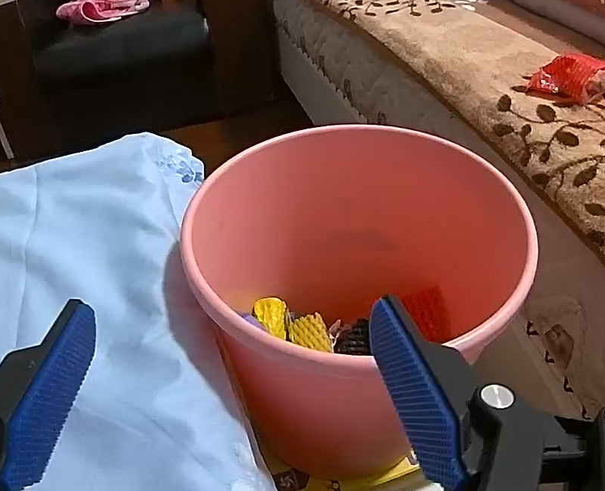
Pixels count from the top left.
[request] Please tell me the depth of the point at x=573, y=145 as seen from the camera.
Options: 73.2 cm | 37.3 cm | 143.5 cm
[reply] 37.3 cm
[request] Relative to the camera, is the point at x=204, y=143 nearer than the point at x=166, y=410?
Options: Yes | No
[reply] No
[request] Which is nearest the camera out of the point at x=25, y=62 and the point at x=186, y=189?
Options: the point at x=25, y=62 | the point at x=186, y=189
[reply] the point at x=186, y=189
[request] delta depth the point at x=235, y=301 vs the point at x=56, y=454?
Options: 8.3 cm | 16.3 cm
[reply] 16.3 cm
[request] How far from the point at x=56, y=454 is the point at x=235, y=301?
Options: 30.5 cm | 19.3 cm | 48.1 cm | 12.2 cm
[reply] 19.3 cm
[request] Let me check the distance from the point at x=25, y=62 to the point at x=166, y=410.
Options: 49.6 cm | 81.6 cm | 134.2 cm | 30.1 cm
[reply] 134.2 cm
